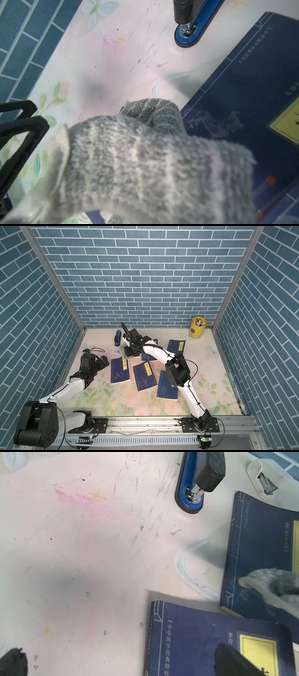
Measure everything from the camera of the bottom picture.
[INFO] side shift to align with the small white stapler at (267, 476): Right: 23.6 cm
[INFO] Aim at the small white stapler at (267, 476) image vertical direction: Up
[INFO] the blue stapler at (202, 467) left/right from fingers: Right: 9.9 cm
[INFO] the blue stapler at (202, 467) vertical misalignment, end effector frame: Up: 5.0 cm
[INFO] distance from camera to the small white stapler at (267, 476): 31.9 cm
